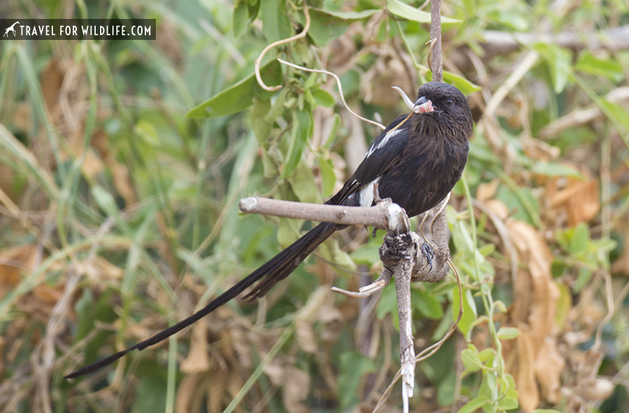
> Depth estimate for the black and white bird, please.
66.8 centimeters
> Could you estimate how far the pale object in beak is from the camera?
62.1 centimeters
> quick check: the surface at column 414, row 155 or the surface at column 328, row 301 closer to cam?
The surface at column 414, row 155
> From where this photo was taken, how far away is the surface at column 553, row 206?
88.2 centimeters
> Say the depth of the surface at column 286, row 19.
63.4 centimeters
